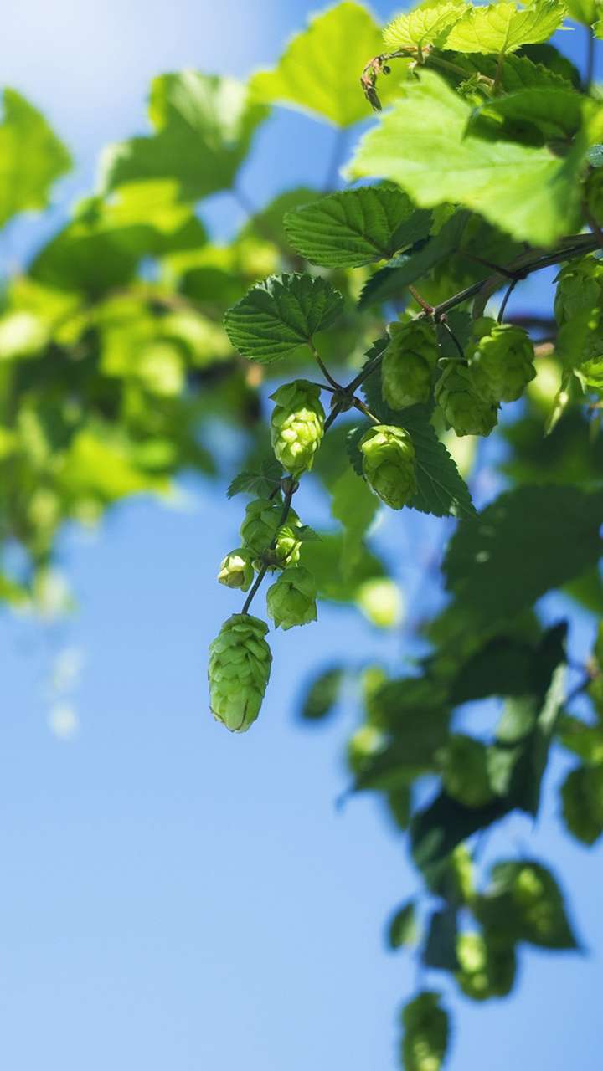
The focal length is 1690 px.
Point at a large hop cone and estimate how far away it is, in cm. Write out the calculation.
Position in the image: (239, 670)
Opposite edges: (233, 731), (244, 614)
Size in pixels = sqrt((244 - 233)**2 + (731 - 614)**2) = 118 px
Actual size ~ 4.1 cm
Distance = focal length * actual size / size in pixels = 1690 * 4.1 / 118 = 58.7 cm
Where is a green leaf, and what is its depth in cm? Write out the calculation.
Position in the image: (469, 165)
Opposite edges: (377, 126), (576, 210)
Size in pixels = sqrt((576 - 377)**2 + (210 - 126)**2) = 216 px
Actual size ~ 6.7 cm
Distance = focal length * actual size / size in pixels = 1690 * 6.7 / 216 = 52.4 cm
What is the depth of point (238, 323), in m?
0.62
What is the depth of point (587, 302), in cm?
58.9
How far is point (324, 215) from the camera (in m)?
0.60
